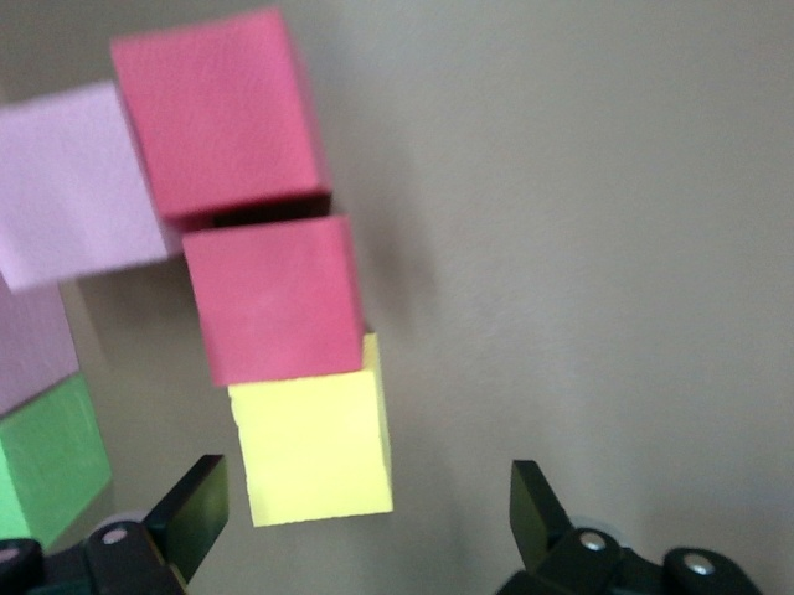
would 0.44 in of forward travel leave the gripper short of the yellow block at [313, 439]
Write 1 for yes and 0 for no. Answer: 1
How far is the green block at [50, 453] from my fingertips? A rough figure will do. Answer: 16 cm
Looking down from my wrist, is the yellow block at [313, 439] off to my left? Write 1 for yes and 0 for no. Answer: 1
